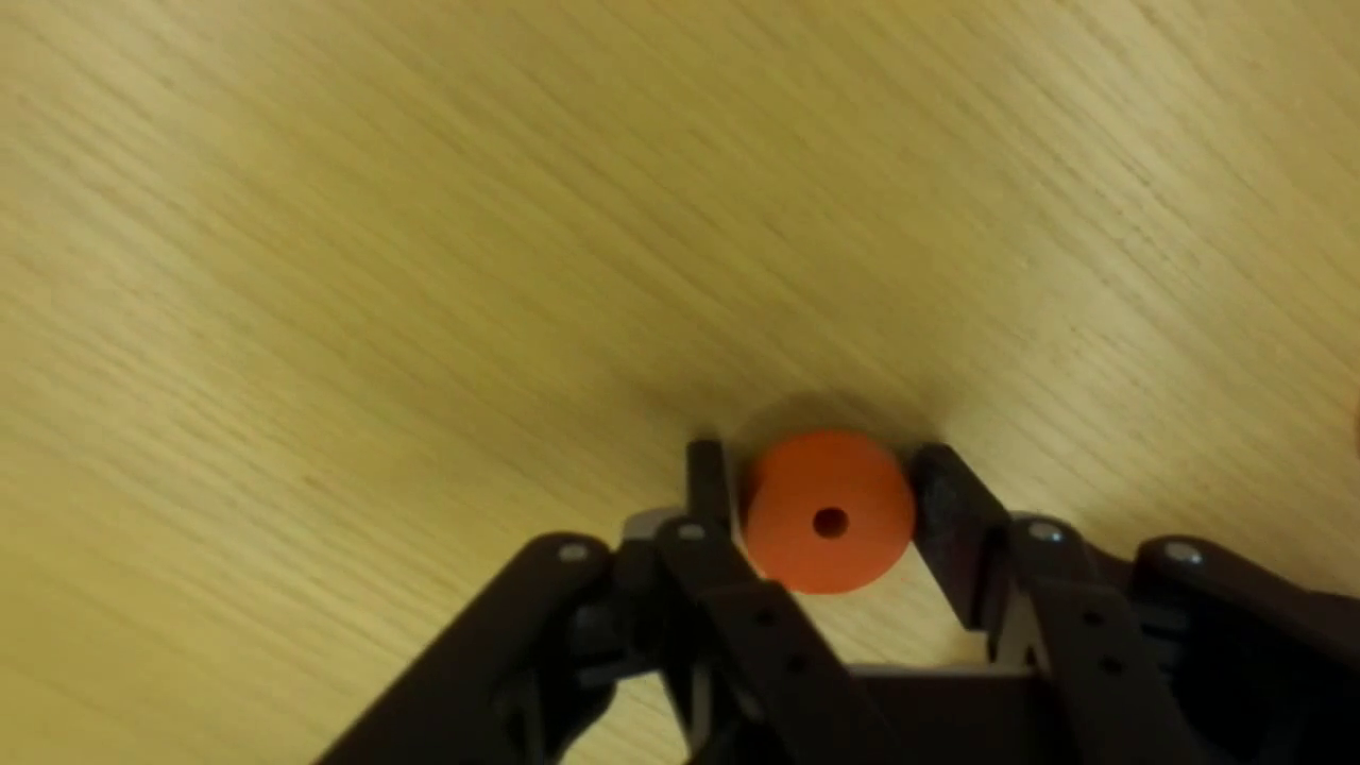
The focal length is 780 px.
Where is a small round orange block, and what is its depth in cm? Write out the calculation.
Pixel: (792, 509)
Edge pixels: (827, 428), (827, 594)
Size in pixels = 594 − 428 = 166 px
Actual size ≈ 3.5 cm
Depth = focal length × actual size / size in pixels = 780 × 3.5 / 166 = 16.4 cm
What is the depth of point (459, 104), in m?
0.140
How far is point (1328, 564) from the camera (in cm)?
17.8
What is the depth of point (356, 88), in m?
0.139
